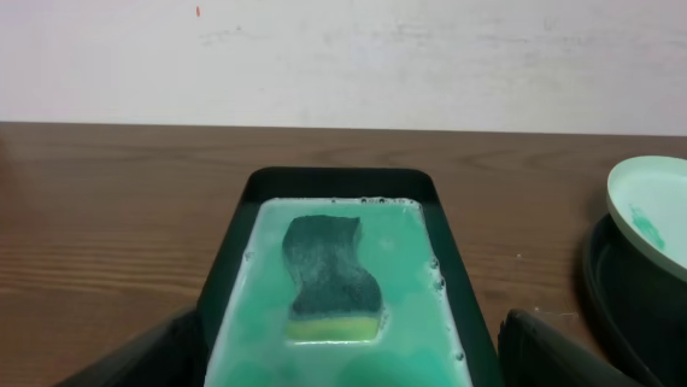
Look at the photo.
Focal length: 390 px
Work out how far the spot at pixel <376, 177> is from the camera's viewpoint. 16.5 inches.
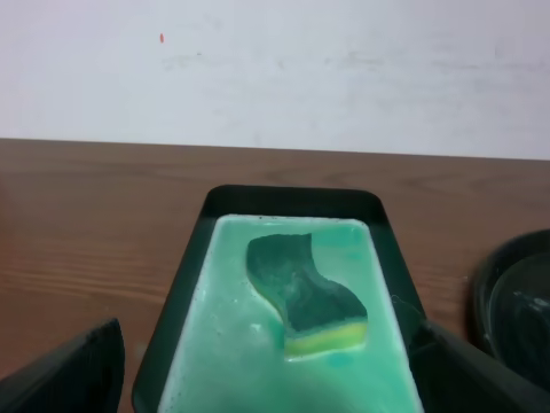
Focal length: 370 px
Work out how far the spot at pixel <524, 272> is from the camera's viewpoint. 14.0 inches.
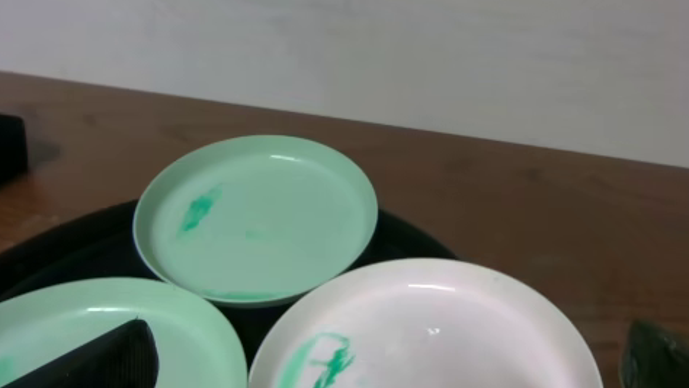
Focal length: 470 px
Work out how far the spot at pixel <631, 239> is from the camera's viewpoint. 16.4 inches.
